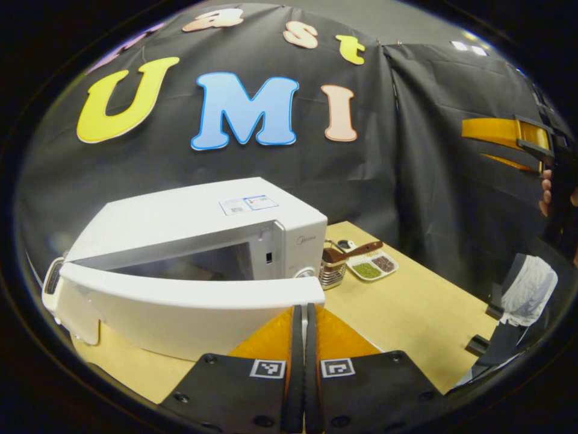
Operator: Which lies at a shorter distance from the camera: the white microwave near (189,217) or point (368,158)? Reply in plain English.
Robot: The white microwave near (189,217) is closer to the camera.
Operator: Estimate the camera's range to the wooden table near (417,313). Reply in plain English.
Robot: The wooden table near (417,313) sits about 37.0 centimetres away.
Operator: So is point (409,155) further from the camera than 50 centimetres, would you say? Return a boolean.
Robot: True
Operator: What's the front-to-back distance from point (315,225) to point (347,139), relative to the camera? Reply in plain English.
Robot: 46.2 centimetres more distance.
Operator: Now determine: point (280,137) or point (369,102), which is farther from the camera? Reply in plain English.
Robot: It's point (369,102).
